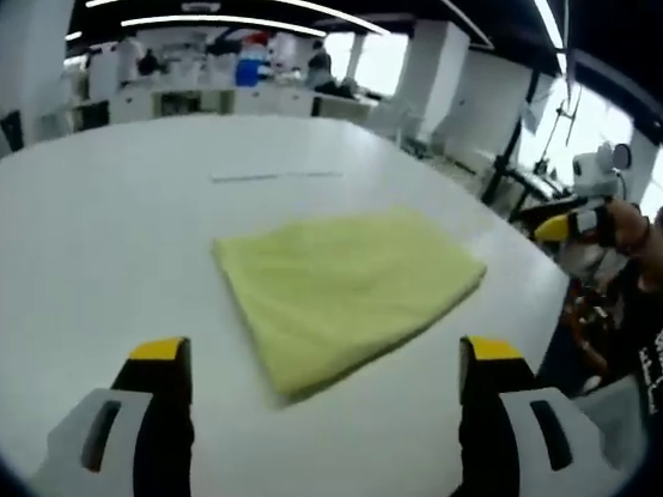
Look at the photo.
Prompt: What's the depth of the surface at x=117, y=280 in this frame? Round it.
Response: approximately 8 inches

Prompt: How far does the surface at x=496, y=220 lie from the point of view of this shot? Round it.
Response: approximately 24 inches

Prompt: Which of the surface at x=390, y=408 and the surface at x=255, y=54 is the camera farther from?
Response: the surface at x=255, y=54

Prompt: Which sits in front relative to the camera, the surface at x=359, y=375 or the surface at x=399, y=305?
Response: the surface at x=359, y=375

